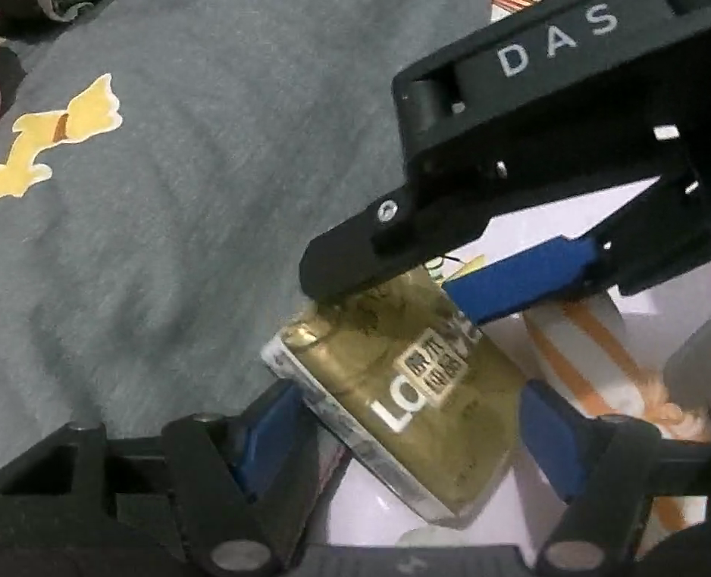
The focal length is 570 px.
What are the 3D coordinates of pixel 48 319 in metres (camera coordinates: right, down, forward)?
(-0.086, 0.009, 0.142)

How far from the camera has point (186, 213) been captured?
0.171 meters

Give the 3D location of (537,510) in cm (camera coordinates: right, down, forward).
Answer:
(5.9, 7.5, 17.2)

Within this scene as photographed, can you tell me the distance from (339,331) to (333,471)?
0.055m

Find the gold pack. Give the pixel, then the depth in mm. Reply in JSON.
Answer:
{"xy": [411, 394], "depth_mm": 148}

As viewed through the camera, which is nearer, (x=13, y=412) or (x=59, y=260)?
(x=13, y=412)

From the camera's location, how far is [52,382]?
0.441 ft

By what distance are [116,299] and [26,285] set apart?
2.9cm

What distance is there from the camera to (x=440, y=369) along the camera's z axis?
0.154 metres

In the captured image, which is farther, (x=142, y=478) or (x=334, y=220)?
(x=334, y=220)

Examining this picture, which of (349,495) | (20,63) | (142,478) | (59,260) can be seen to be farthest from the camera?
(20,63)

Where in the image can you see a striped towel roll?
[601, 349]

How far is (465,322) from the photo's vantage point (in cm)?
16.5

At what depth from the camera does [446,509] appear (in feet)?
0.475

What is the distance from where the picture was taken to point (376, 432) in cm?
14.2

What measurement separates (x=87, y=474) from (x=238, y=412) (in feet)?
0.268

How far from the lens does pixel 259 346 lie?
0.172 meters

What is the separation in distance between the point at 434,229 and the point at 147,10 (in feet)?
0.664

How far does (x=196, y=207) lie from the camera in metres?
0.173
